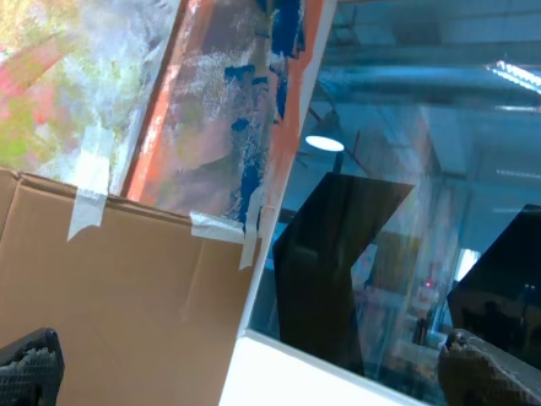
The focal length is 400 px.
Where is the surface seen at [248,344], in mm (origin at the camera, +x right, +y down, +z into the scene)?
(-55, 345, 964)

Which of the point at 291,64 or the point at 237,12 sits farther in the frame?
the point at 291,64

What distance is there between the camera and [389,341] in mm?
829

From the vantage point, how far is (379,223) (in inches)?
34.53

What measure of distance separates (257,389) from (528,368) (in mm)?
942

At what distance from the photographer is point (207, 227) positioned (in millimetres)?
776

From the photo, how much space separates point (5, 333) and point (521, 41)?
3.329ft

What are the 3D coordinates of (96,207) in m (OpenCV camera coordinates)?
(-0.250, 0.007, 0.558)

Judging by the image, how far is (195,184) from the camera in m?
0.727

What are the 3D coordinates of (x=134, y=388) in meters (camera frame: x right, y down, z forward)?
(-0.240, 0.327, 0.680)

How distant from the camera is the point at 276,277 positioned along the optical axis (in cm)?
96.6

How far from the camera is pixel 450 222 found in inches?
32.15

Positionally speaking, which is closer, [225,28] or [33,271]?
[33,271]

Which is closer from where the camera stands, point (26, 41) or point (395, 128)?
point (26, 41)

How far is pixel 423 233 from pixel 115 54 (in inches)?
26.04

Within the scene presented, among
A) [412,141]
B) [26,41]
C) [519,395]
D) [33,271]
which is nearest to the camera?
[519,395]

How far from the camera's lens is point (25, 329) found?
1.627 ft

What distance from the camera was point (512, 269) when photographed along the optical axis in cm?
75.7

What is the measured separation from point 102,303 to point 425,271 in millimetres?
615

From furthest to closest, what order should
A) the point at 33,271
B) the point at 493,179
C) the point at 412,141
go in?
the point at 412,141 > the point at 493,179 > the point at 33,271

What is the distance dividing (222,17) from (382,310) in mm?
655

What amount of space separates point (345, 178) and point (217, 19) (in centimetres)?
43.9

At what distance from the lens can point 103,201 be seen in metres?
0.568
